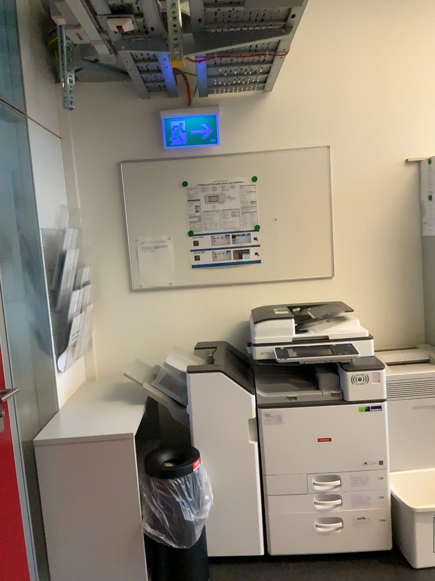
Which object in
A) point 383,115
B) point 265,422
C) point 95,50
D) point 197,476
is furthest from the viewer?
point 383,115

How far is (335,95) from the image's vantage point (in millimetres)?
2740

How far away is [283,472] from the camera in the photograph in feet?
7.37

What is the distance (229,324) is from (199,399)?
0.73 meters

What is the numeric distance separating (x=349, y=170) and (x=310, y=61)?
0.65 metres

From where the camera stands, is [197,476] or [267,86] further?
[267,86]

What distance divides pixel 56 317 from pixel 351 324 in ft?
4.91

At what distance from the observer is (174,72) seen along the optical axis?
230 centimetres

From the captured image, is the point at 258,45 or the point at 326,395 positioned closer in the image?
the point at 258,45

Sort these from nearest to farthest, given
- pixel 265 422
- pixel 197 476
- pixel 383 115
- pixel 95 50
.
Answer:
1. pixel 95 50
2. pixel 197 476
3. pixel 265 422
4. pixel 383 115

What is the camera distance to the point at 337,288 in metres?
2.86

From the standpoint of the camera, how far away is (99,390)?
8.63 ft

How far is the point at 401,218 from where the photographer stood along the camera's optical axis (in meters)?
2.81

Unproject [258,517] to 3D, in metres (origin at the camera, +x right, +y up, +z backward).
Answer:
(0.20, -1.10, -2.27)

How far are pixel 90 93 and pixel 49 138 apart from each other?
0.43 meters

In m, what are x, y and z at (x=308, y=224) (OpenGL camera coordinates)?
(0.53, 0.34, -2.80)

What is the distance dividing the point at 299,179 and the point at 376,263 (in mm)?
669

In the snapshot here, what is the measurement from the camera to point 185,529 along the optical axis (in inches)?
80.4

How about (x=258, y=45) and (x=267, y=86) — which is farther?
(x=267, y=86)

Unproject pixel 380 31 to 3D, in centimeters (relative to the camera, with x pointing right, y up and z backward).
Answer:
(92, 142, -271)

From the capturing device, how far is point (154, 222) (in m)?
2.80

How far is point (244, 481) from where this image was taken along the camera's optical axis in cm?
226

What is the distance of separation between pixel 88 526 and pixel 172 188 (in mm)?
1766
